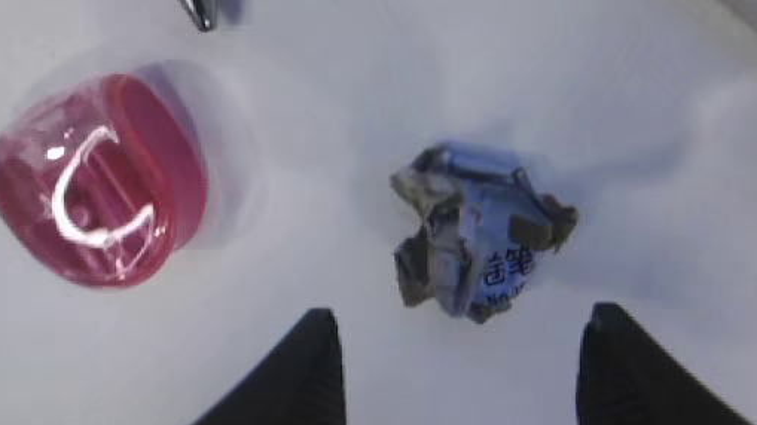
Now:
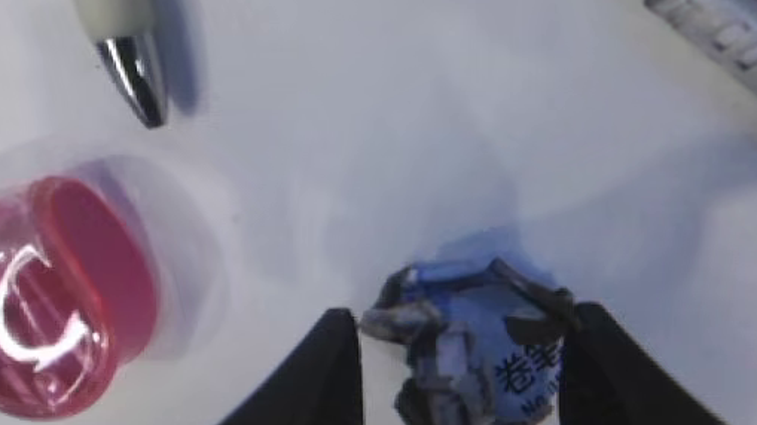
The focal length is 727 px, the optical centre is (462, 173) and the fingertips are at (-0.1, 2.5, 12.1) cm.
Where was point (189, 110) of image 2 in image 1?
[235, 18]
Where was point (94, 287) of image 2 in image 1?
[159, 169]
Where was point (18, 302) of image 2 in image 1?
[93, 183]
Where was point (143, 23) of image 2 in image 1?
out of view
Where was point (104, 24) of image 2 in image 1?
out of view
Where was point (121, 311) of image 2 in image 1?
[178, 196]
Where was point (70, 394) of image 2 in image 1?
[134, 266]
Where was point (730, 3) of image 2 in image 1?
out of view
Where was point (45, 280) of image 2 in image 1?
[116, 165]
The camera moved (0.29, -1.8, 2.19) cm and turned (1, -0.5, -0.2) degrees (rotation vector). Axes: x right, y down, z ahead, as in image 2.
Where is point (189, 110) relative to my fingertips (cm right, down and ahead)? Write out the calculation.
Match in image 1: (235, 18)
Lens distortion: small
Without the rotation = (235, 18) rotated by (-1, 0.5, 0.2) degrees = (243, 31)
Parallax in y = 31 − 110 = -79 px
Pixels from centre = 31 − 173 = -142 px
Depth = (focal length × move down − pixels from centre × move ahead) ÷ parallax = (727 × (-1.8) − (-142) × 2.19) ÷ (-79) = (-1308.6 − (-310.98)) ÷ (-79) = -997.62 ÷ (-79) = 12.6 cm
Right of the camera = (x − centre x) × depth ÷ focal length = (189 − 462) × 12.6 ÷ 727 = -4.7 cm
Down from the camera = (y − centre y) × depth ÷ focal length = (110 − 173) × 12.6 ÷ 727 = -1.1 cm
From the fingertips = (right, down, depth) − fingertips = (-4.7, -1.1, 12.6) − (-0.1, 2.5, 12.1) = (-4.6, -3.6, 0.5) cm
Between the fingers? no
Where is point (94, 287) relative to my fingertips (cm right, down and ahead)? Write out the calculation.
Match in image 1: (159, 169)
Lens distortion: small
Without the rotation = (159, 169) rotated by (-1, 0.5, 0.2) degrees = (166, 181)
Parallax in y = 181 − 287 = -106 px
Pixels from centre = 181 − 173 = 8 px
Depth = (focal length × move down − pixels from centre × move ahead) ÷ parallax = (727 × (-1.8) − 8 × 2.19) ÷ (-106) = (-1308.6 − 17.52) ÷ (-106) = -1326.12 ÷ (-106) = 12.5 cm
Right of the camera = (x − centre x) × depth ÷ focal length = (94 − 462) × 12.5 ÷ 727 = -6.3 cm
Down from the camera = (y − centre y) × depth ÷ focal length = (287 − 173) × 12.5 ÷ 727 = 2.0 cm
From the fingertips = (right, down, depth) − fingertips = (-6.3, 2.0, 12.5) − (-0.1, 2.5, 12.1) = (-6.2, -0.5, 0.4) cm
Between the fingers? no
